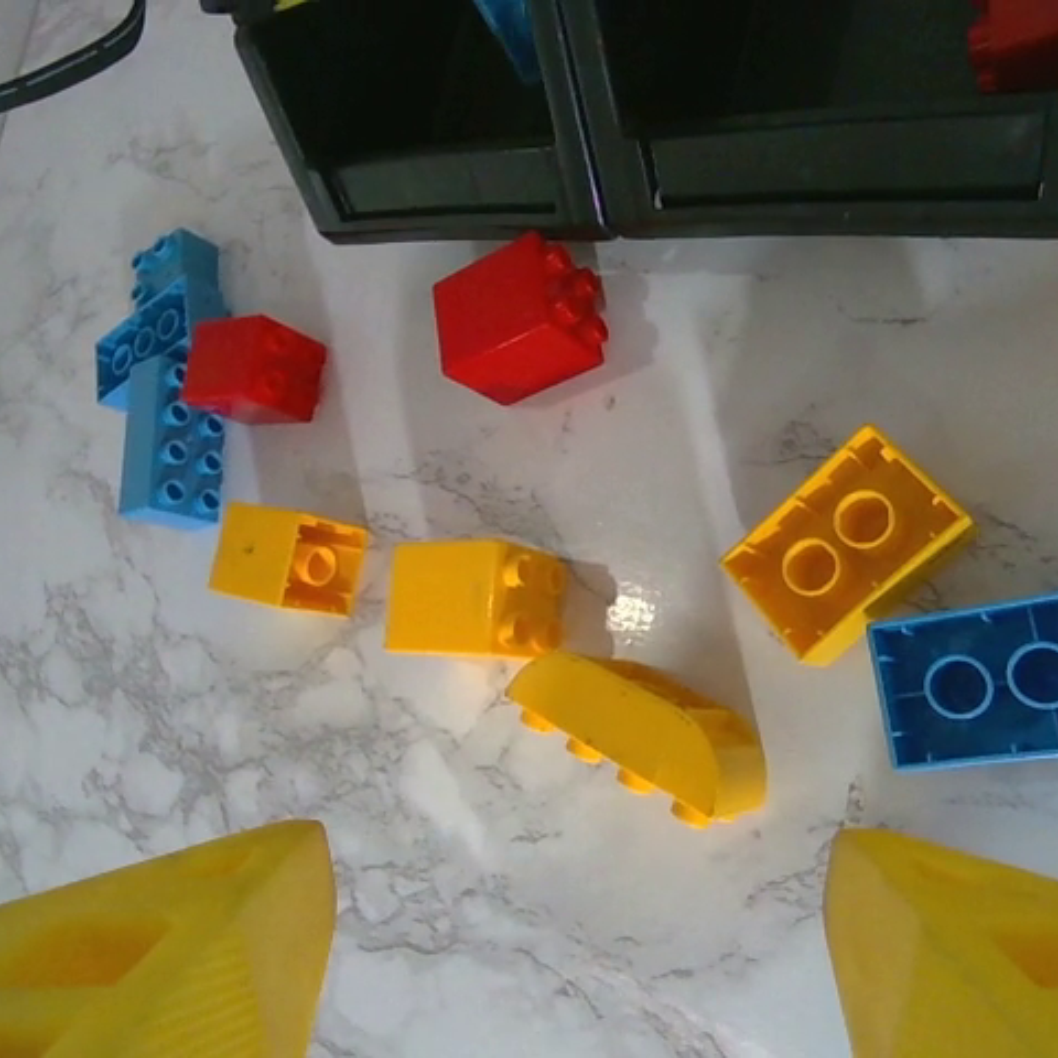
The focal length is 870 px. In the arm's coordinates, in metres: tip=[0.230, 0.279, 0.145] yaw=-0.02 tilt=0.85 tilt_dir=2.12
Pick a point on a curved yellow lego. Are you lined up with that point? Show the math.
Curved yellow lego: pixel (635, 732)
Going straight down, the gripper lands at: (881, 815)
Error right in the picture ≈ -0.046 m
Error up in the picture ≈ 0.019 m
Picture right, in the arm's axes = (cos(yaw), sin(yaw)) = (cos(-0.02), sin(-0.02)) = (1.000, -0.020)
Picture up, in the arm's axes = (-sin(yaw), cos(yaw)) = (0.020, 1.000)
Move = error right * picture right + error up * picture up = -0.046 * (1.000, -0.020) + 0.019 * (0.020, 1.000) = (-0.046, 0.020) m
Goal = tip + move = (0.230, 0.279) + (-0.046, 0.020) = (0.184, 0.299) m
Length of the move = sqrt((-0.046)^2 + 0.020^2) = 0.050 m
Lined up (within 0.02 m)? 0.050 >= 0.02, so no
